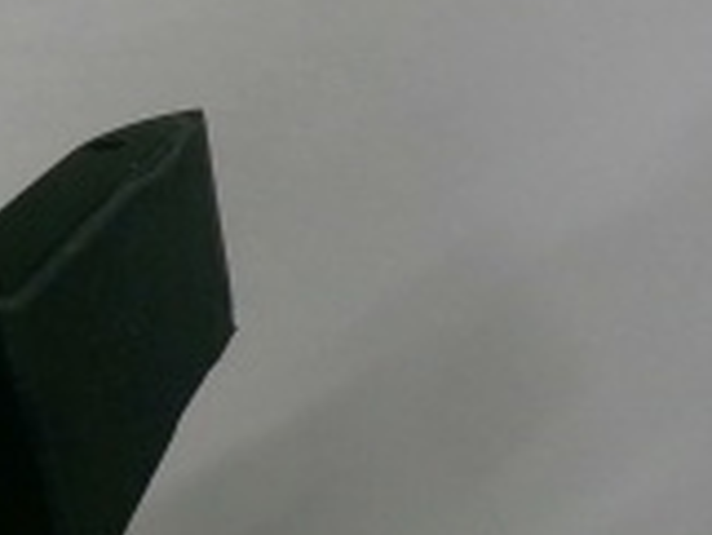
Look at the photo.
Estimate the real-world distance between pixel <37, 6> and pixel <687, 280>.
approximately 12 centimeters
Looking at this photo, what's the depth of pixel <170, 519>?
approximately 14 centimeters
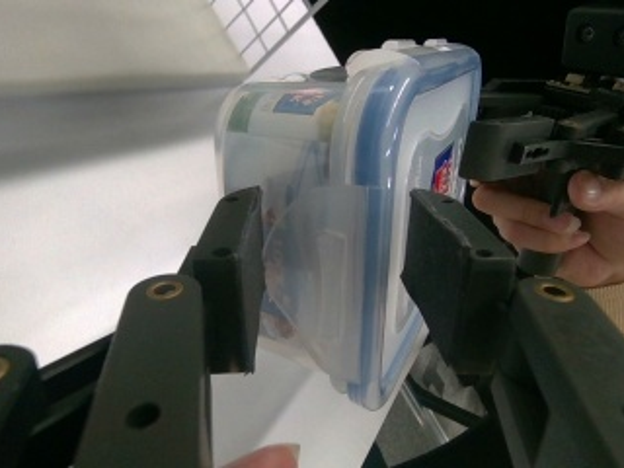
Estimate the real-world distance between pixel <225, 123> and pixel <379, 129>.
approximately 6 centimeters
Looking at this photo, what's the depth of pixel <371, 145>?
approximately 10 centimeters
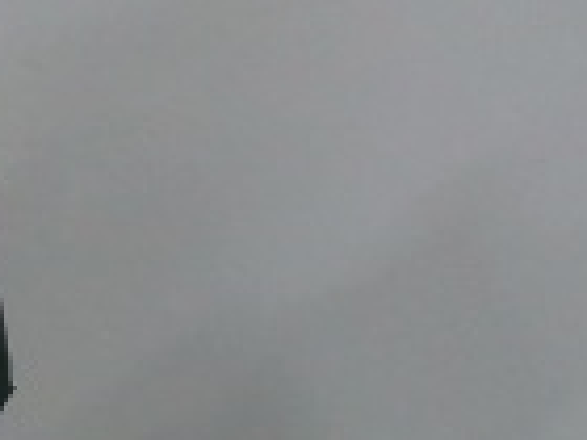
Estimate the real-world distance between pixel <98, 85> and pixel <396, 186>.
approximately 6 centimeters
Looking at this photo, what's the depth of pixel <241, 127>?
approximately 17 centimeters
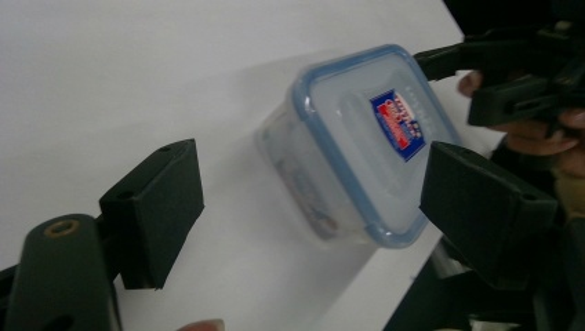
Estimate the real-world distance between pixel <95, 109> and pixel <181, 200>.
approximately 7 centimeters
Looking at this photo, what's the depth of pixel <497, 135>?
approximately 41 centimeters
